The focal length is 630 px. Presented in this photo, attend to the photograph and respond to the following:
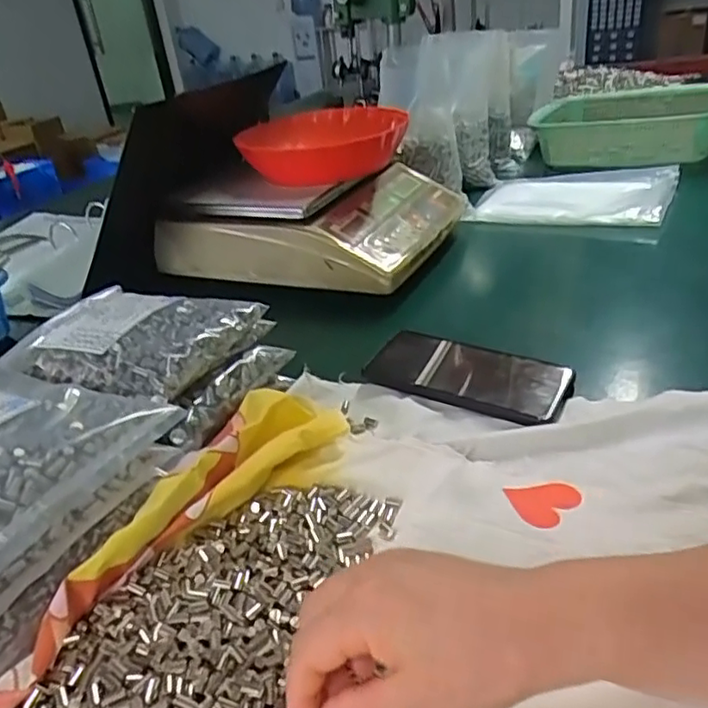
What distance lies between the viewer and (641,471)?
41.6 centimetres

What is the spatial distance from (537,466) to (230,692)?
0.239m

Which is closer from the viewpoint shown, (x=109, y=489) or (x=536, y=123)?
(x=109, y=489)

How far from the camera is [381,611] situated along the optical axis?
255mm

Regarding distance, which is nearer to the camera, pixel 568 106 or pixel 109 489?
pixel 109 489

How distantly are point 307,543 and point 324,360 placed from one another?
1.329 ft

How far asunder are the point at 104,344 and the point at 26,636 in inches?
7.76

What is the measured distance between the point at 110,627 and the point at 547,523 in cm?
26.0

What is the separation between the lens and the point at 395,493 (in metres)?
0.426

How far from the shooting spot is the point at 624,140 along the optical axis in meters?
0.956

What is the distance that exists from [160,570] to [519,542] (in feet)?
0.709

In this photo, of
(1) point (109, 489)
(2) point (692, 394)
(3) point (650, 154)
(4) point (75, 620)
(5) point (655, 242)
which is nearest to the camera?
(4) point (75, 620)

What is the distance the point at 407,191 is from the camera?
0.806m

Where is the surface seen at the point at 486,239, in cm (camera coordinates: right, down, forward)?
(17.7, -15.4, 84.9)

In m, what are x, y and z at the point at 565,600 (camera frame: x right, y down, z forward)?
(0.086, 0.100, 0.257)

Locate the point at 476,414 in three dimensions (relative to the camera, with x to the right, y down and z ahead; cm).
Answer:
(9.5, 4.7, 49.1)

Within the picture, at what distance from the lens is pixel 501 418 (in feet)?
1.584

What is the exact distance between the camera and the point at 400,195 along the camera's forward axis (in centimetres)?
79.8

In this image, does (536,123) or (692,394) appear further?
(536,123)

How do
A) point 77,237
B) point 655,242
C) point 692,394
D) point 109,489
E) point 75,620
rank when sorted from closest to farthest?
point 75,620, point 109,489, point 692,394, point 655,242, point 77,237

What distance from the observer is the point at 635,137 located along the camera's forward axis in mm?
949

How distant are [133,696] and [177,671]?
0.071 feet

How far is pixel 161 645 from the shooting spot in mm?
324
